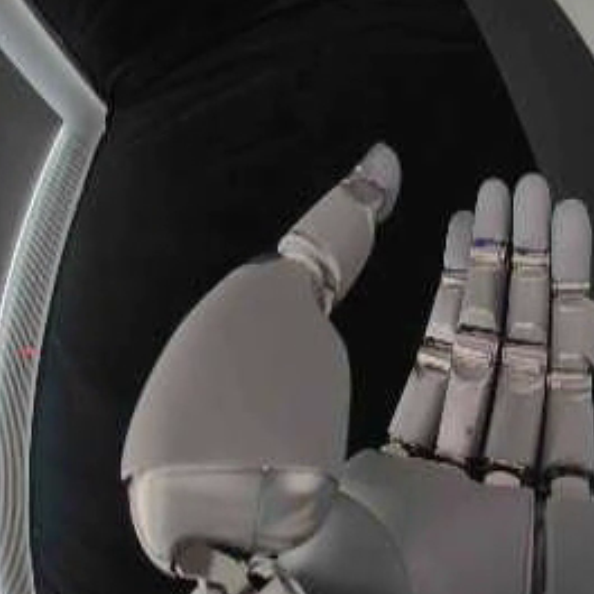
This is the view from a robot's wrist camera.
* **camera proximity the spot at pixel (523, 21) vs the spot at pixel (456, 115):** the spot at pixel (523, 21)
* **viewer distance to the spot at pixel (319, 146):** 781 millimeters
* **distance from camera to the spot at pixel (386, 41):** 795 millimeters
* **the spot at pixel (178, 196) camera range:** 955 millimeters
